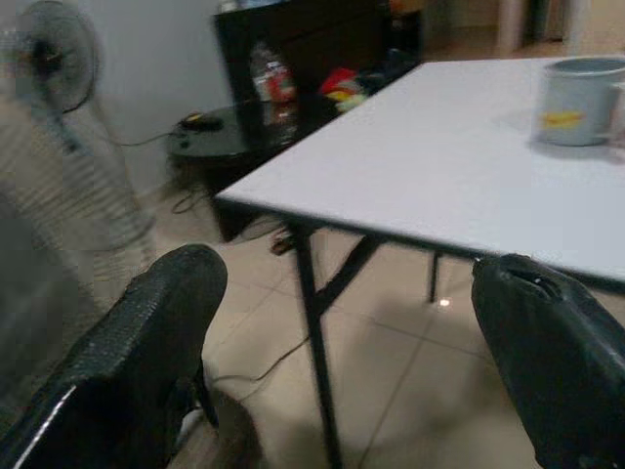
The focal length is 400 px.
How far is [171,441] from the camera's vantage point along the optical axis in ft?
0.23

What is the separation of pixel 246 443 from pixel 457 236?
0.36m

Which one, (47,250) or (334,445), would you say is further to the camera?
(334,445)

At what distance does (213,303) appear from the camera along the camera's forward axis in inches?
3.66

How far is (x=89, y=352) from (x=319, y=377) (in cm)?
66.8

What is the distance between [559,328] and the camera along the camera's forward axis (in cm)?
6.7

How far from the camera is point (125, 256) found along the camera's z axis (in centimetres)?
47.4

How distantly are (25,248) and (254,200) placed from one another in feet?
0.78

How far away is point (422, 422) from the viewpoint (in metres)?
0.84

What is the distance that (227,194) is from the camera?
0.46 m

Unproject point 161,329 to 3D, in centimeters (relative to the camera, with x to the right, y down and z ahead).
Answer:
(-2.6, 1.6, 6.6)

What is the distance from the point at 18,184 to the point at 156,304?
1.401 ft

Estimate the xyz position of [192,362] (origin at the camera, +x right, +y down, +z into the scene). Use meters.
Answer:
(-0.024, 0.025, 0.079)

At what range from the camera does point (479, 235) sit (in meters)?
0.34

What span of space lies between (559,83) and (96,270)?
54.4cm

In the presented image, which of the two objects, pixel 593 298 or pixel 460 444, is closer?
pixel 593 298

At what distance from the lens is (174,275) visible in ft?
0.26

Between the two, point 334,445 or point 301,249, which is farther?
point 334,445

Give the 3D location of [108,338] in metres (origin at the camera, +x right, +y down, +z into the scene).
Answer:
(-0.032, 0.016, 0.061)

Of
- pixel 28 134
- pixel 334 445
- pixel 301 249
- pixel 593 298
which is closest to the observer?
pixel 593 298

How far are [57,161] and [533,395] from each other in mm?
475

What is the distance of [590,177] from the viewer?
1.266ft

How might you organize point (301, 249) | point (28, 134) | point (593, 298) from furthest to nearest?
point (301, 249), point (28, 134), point (593, 298)
